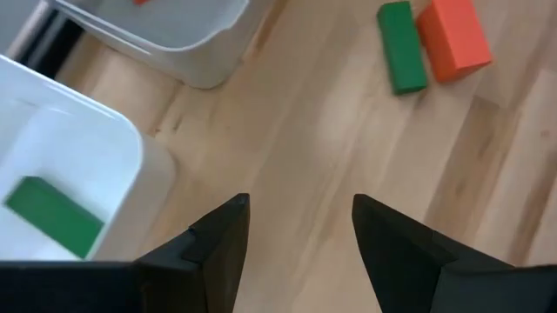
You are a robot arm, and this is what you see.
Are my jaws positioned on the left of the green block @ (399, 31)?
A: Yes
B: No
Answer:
A
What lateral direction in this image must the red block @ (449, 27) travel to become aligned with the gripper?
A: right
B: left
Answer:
B
